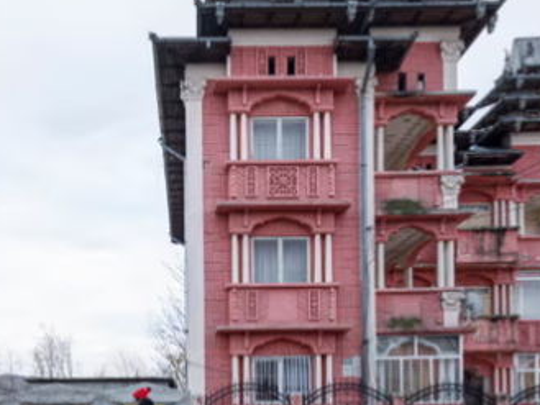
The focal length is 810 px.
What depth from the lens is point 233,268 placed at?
67.0 feet

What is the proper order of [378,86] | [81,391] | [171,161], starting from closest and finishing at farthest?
[81,391], [378,86], [171,161]

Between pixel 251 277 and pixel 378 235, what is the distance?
3528 millimetres

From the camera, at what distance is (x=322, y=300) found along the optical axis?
2015cm

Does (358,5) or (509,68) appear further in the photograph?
(509,68)

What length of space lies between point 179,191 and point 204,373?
13222 millimetres

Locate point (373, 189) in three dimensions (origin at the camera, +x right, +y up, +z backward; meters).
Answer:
(2.69, 0.34, -21.21)

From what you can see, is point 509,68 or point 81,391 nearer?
point 81,391

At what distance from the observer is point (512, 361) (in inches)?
1051

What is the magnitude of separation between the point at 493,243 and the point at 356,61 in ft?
28.6

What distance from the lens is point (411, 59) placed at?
23.3 meters

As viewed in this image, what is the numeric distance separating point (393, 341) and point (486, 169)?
895 cm

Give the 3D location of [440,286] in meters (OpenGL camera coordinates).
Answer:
(4.61, -2.26, -22.05)

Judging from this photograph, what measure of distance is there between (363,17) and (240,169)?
18.4ft

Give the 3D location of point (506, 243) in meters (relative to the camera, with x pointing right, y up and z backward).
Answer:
(7.76, -1.35, -26.86)

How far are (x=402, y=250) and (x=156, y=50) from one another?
9.74 m

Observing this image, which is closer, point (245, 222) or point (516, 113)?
point (245, 222)

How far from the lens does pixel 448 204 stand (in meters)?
21.6

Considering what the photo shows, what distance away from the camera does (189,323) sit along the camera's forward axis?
67.8 ft

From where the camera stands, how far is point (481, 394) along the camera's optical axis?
18.4 metres

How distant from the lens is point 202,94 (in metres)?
21.1

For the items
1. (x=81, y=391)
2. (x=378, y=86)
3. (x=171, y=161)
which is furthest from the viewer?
(x=171, y=161)

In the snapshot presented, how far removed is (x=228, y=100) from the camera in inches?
821
